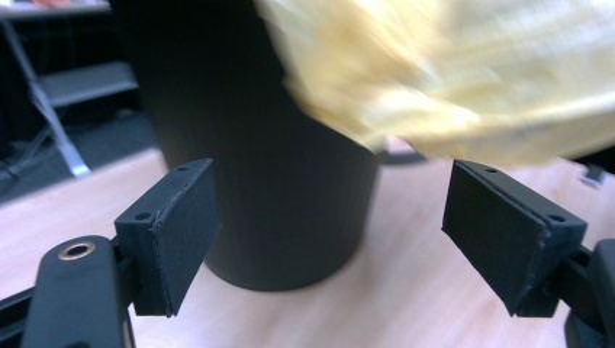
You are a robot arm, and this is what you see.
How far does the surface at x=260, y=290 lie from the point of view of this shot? Approximately 291 mm.
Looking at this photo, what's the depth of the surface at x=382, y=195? Approximately 422 mm.
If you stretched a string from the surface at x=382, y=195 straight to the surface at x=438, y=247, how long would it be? Approximately 102 mm.
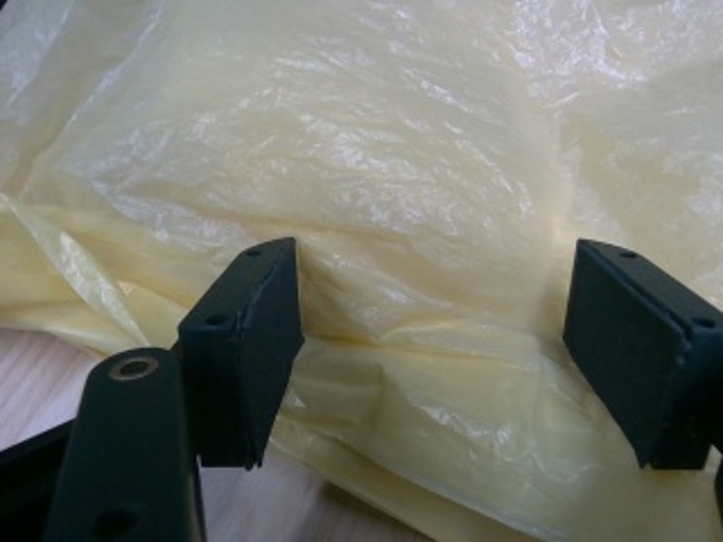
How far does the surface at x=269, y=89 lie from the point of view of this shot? Approximately 138 mm.
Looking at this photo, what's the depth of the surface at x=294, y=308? Approximately 98 mm.
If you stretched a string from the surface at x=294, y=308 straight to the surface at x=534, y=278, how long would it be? Approximately 52 mm.
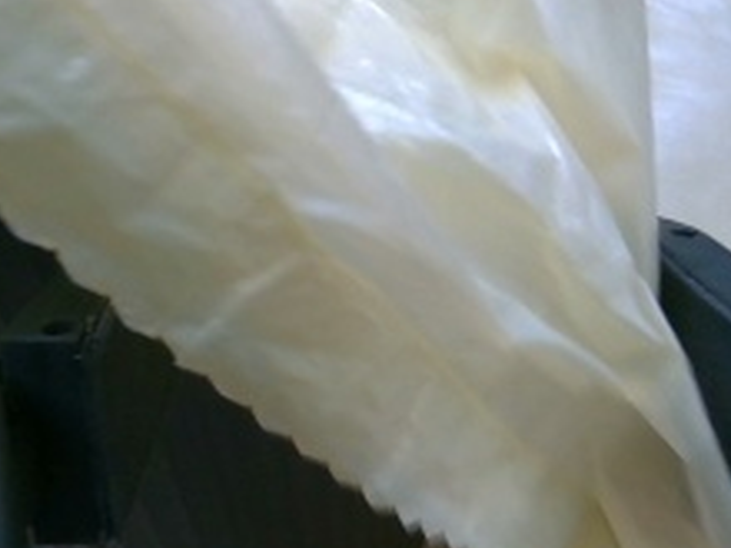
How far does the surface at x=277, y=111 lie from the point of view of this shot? Approximately 75 mm.
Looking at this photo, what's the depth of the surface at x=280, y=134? Approximately 75 mm.
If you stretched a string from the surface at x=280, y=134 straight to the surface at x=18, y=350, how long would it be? Approximately 36 mm.
